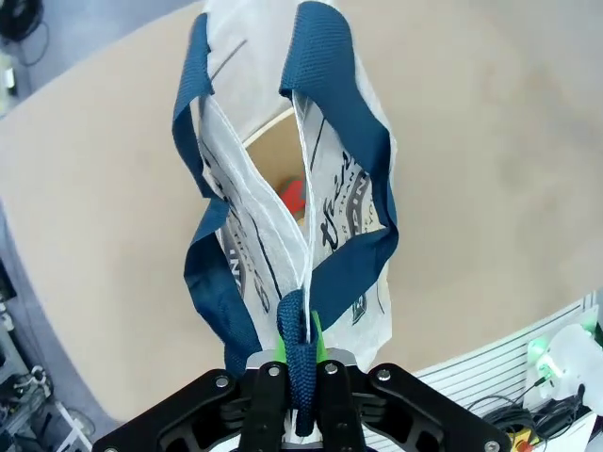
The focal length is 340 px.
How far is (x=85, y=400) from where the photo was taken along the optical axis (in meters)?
1.632

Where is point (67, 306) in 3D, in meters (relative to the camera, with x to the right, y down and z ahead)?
(-0.391, 0.127, 0.469)

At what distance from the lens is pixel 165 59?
37.8cm

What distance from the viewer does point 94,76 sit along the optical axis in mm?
381

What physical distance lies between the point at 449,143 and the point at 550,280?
11.33 inches

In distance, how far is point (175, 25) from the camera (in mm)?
366

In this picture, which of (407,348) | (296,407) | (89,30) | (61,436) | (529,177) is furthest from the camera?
(61,436)

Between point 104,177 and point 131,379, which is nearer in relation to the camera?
point 104,177

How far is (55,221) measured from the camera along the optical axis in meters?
0.433

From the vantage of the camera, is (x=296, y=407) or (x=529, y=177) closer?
(x=296, y=407)

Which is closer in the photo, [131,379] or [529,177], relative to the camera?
[529,177]

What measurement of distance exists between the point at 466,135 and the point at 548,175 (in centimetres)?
15.3

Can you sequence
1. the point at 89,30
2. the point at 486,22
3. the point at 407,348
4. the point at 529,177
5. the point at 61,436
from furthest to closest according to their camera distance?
the point at 61,436, the point at 89,30, the point at 407,348, the point at 529,177, the point at 486,22

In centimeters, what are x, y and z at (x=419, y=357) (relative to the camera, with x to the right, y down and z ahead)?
(18.1, 19.3, 47.4)

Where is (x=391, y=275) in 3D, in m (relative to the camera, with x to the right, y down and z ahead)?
(0.120, 0.059, 0.440)

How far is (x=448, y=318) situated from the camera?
0.456 m

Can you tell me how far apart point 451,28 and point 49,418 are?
9.729 ft

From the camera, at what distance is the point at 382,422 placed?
0.093 meters

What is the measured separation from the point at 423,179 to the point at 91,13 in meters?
1.594

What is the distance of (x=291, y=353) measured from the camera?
0.105 meters

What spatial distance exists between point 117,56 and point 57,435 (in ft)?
9.214

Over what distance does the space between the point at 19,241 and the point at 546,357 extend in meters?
1.082

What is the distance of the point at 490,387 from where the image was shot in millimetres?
634
